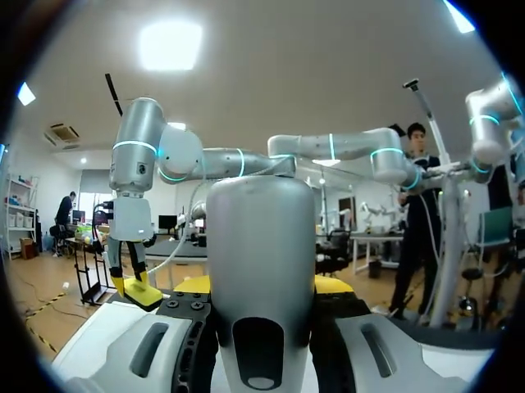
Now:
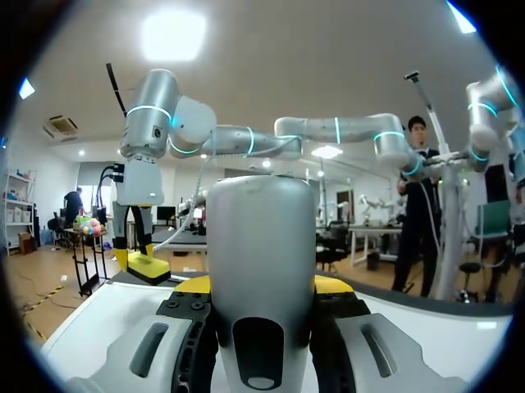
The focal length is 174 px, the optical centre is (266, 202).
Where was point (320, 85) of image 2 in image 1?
[318, 93]
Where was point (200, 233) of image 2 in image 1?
[200, 245]
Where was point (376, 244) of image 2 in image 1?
[378, 251]
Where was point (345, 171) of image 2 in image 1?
[346, 178]
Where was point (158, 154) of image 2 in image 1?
[145, 189]
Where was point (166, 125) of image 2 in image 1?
[151, 159]
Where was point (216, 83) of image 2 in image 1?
[214, 93]
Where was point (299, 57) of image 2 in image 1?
[296, 66]
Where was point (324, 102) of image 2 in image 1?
[323, 110]
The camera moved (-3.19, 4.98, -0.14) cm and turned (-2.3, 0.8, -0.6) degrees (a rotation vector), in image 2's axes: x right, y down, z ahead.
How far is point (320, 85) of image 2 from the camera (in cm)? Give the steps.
In image 1: (318, 93)
Lens distortion: too large to triangulate
Estimated depth ~ 185.1 cm
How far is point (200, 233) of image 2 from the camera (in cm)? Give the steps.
In image 1: (200, 245)
Lens distortion: small
With the camera's turn undone = (200, 245) rotated by (2.3, -0.8, 0.6) degrees = (197, 237)
Disparity in y = 237 - 233 = 4 px, too small to triangulate
Estimated depth ~ 176.0 cm
